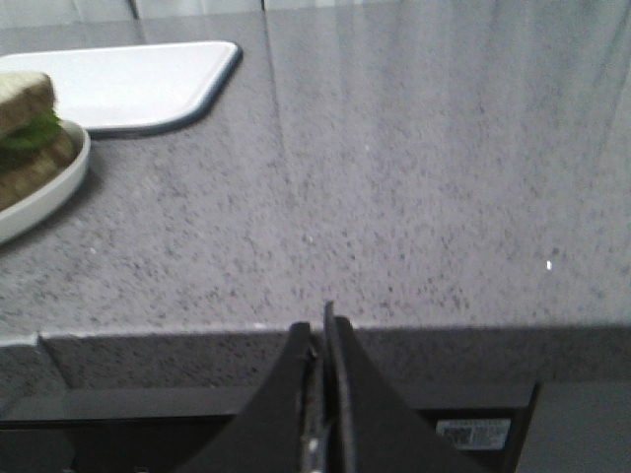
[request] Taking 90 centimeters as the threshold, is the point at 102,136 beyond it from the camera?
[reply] no
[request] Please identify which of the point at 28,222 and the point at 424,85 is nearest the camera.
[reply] the point at 28,222
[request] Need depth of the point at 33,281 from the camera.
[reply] 24.2 centimeters
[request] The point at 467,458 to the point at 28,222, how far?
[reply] 27.7 centimeters
